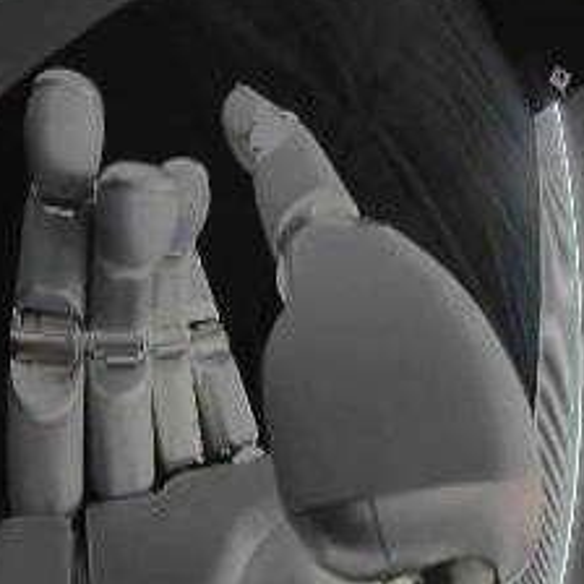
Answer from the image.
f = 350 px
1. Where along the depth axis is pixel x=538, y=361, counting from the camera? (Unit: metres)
I'd say 1.273 m.
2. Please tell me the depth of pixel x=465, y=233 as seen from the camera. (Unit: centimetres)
Roughly 111.5 cm.
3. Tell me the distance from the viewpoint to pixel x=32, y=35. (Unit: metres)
The camera is 0.206 m from pixel x=32, y=35.
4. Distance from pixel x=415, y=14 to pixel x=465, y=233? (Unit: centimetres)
Around 87.2 cm.
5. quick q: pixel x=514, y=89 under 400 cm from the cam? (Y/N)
Y
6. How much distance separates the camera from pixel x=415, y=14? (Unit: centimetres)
134.6 cm.
